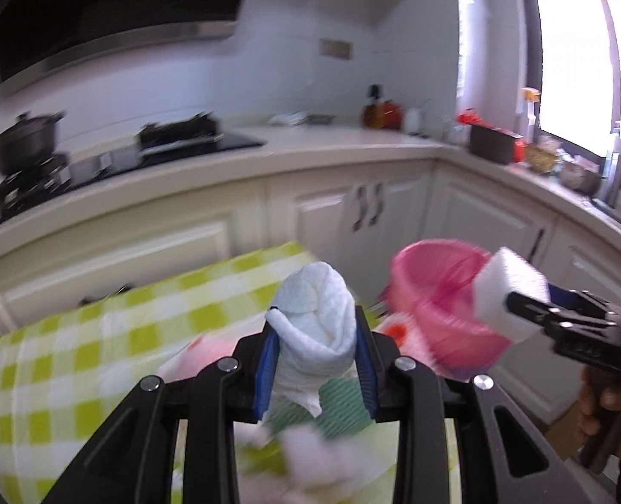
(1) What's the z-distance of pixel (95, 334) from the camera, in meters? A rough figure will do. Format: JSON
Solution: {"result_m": 0.32}
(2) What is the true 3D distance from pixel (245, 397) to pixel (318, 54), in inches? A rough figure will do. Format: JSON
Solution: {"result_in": 50}
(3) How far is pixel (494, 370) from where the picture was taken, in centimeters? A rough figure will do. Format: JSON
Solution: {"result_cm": 73}
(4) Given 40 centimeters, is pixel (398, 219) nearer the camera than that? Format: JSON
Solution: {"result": false}
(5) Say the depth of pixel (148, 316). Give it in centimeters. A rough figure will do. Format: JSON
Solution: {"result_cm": 37}
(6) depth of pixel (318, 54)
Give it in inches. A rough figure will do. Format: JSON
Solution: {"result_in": 37}
